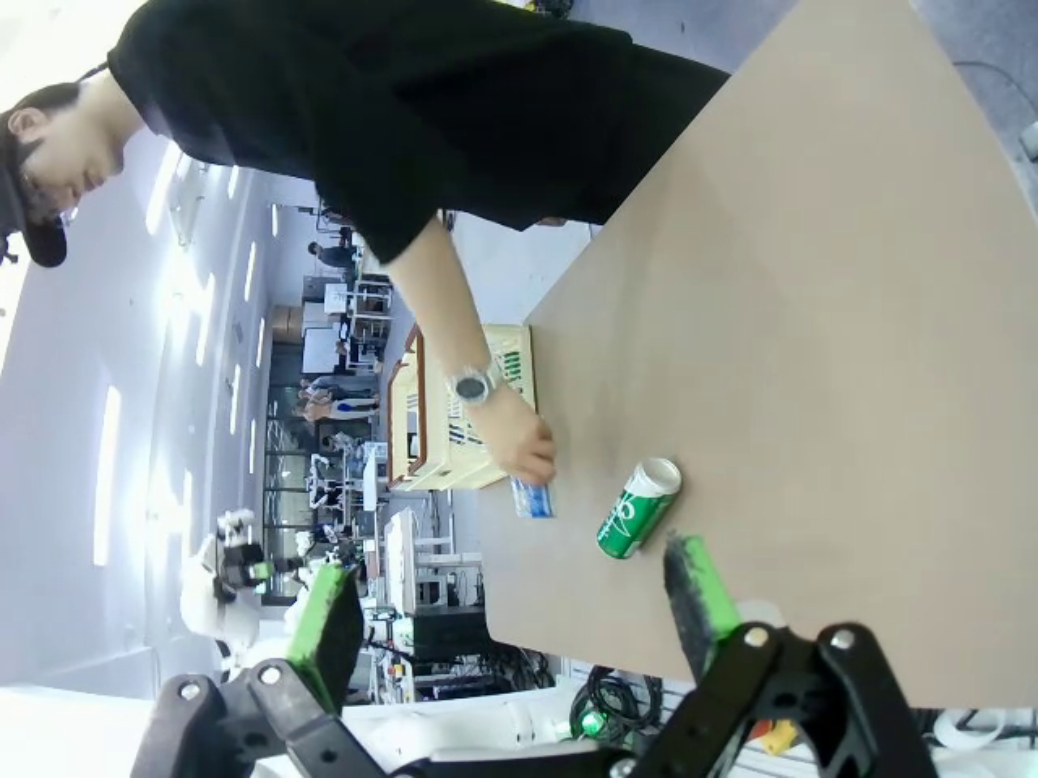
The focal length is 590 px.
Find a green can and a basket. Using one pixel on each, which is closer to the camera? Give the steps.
Green can: at (636, 508), depth ≈ 60.9 cm
Basket: at (440, 462), depth ≈ 92.6 cm
Compare the depths: 60.9 < 92.6
Closer: green can
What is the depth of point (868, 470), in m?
0.383
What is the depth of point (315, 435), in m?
5.248
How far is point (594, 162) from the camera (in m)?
0.727
